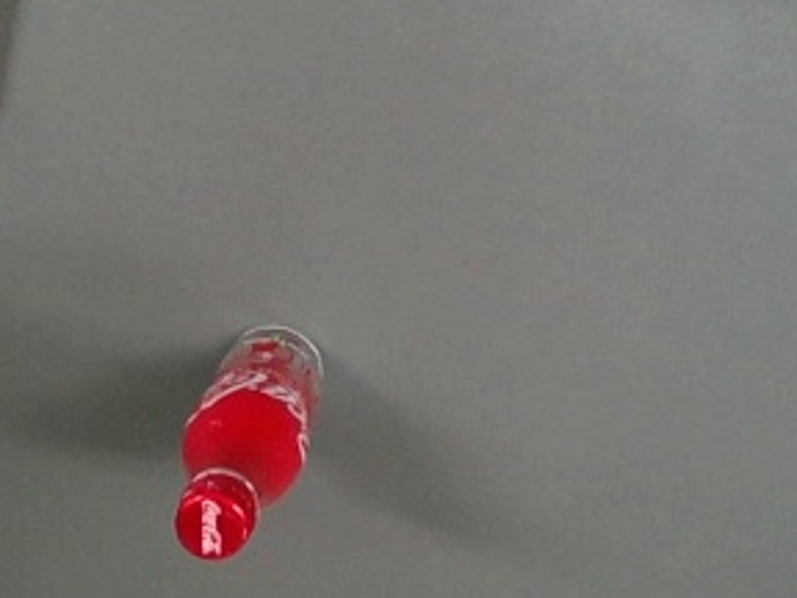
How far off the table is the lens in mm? about 546 mm
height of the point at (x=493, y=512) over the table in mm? about 0 mm
